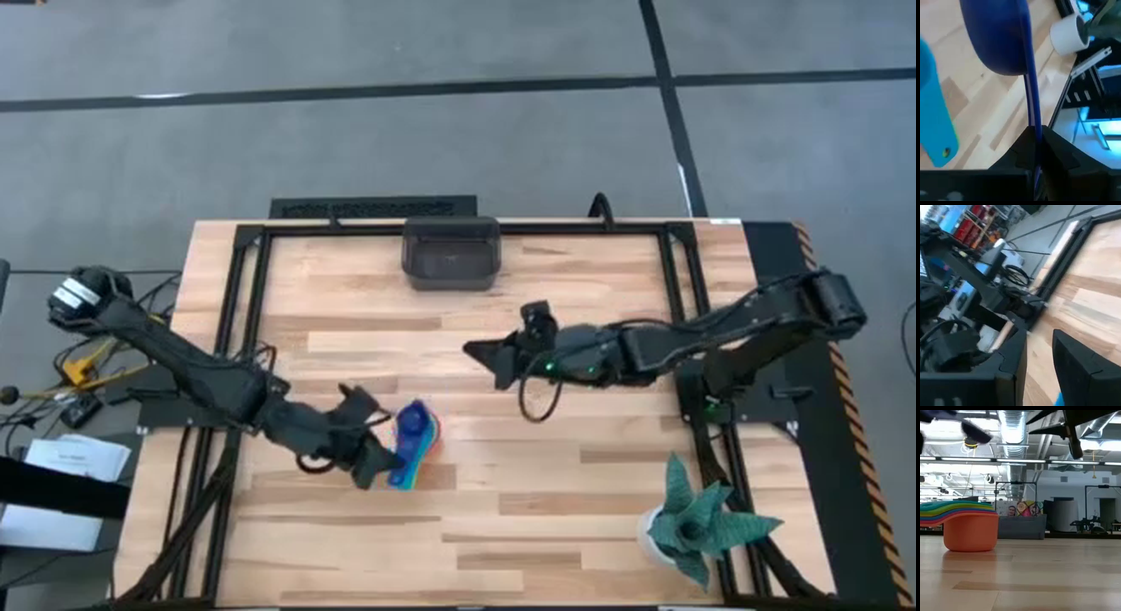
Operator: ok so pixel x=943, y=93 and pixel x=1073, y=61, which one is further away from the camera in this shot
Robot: Pixel x=1073, y=61
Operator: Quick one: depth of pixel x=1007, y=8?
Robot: 2.9in
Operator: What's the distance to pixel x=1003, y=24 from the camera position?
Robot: 3.0in
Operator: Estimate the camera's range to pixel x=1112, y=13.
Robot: 17.2in
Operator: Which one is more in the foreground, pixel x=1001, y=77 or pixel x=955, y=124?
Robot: Pixel x=955, y=124
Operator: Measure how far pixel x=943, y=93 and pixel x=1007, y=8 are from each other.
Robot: 7.6in
